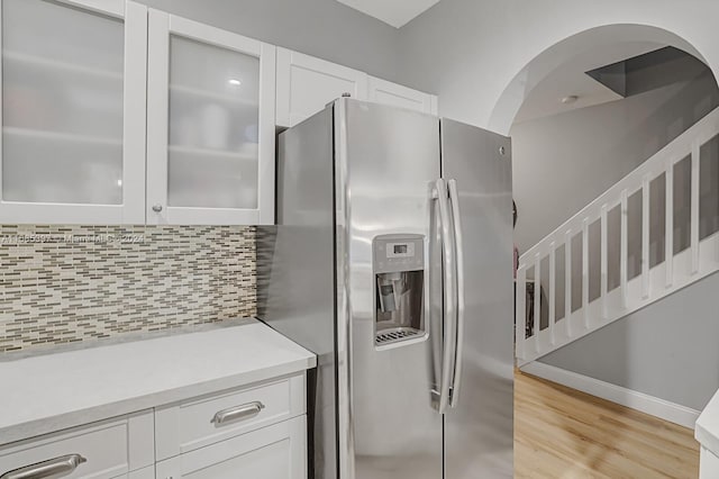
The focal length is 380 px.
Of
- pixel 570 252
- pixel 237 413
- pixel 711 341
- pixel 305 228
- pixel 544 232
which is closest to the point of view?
pixel 237 413

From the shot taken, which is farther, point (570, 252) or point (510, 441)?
point (570, 252)

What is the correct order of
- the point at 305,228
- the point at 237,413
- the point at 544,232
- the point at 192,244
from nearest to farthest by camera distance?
the point at 237,413, the point at 305,228, the point at 192,244, the point at 544,232

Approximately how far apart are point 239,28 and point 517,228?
12.1 feet

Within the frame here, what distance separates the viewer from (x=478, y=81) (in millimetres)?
2047

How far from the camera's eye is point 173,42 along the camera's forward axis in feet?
4.71

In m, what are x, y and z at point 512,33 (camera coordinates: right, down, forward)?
(0.77, -1.03, 1.89)

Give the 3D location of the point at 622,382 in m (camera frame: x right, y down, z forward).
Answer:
(2.03, 1.10, 2.91)

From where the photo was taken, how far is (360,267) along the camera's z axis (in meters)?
1.25

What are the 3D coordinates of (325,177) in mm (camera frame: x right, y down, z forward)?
(-121, -220, 1333)

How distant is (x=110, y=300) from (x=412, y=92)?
1.82 m

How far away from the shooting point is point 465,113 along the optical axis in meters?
2.10

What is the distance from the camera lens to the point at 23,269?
1.42 m

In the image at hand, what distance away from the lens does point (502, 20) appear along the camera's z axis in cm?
193

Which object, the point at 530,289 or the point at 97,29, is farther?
the point at 530,289

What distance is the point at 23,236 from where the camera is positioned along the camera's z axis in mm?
1425

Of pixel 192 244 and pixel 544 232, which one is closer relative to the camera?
pixel 192 244

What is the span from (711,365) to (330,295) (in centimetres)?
268

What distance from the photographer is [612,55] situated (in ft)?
8.44

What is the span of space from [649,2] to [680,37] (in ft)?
0.62

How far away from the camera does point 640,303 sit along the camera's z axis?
278cm

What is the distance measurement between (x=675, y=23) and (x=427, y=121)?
104 cm

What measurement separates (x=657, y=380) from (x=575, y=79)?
92.0 inches
